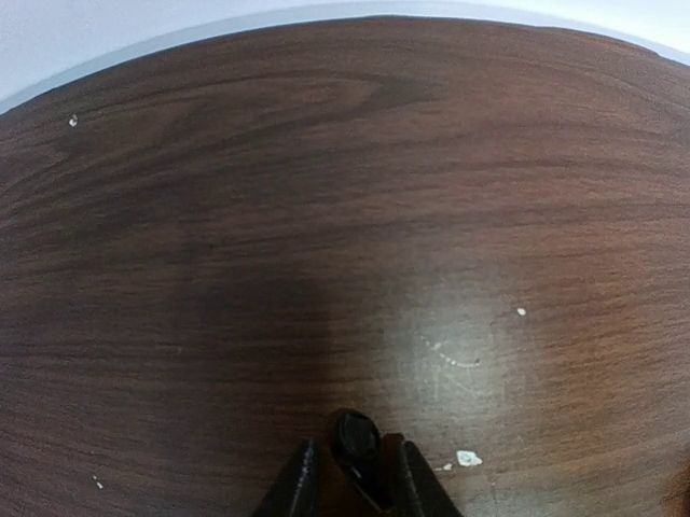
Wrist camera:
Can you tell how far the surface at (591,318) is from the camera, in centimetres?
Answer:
Roughly 10.2 cm from the viewpoint.
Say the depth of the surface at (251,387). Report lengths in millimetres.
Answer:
Depth: 101 mm.
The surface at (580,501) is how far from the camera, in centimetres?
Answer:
Roughly 8.8 cm.
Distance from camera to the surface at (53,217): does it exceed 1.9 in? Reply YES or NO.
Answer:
YES
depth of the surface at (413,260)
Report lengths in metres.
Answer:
Maybe 0.108 m.
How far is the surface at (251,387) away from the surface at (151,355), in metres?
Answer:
That's roughly 0.036 m.
